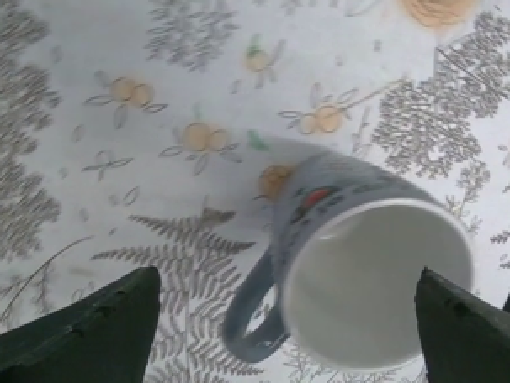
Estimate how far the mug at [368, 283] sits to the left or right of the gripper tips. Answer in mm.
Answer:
Probably 34 mm right.
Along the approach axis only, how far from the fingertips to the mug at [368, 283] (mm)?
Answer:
28 mm or so.
